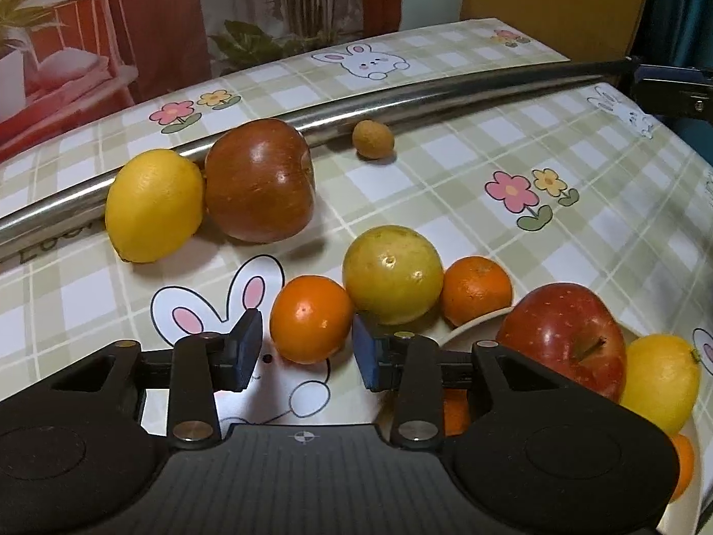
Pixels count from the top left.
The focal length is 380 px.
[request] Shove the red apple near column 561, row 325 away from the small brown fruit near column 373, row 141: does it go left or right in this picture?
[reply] right
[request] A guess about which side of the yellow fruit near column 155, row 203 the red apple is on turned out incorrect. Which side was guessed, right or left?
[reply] left
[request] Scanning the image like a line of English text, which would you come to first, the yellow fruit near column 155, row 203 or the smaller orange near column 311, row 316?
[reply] the yellow fruit
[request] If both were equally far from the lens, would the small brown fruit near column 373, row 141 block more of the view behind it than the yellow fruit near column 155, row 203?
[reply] no
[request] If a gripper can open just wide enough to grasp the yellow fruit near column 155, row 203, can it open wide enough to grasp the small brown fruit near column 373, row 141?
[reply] yes
